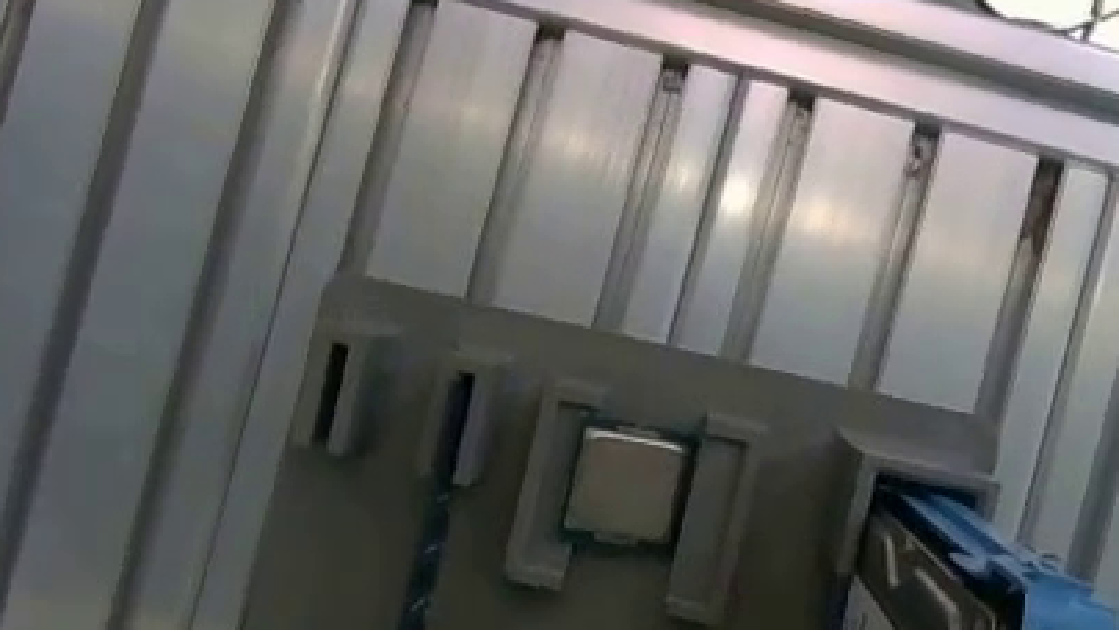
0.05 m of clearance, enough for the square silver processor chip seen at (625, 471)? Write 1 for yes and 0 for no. 1
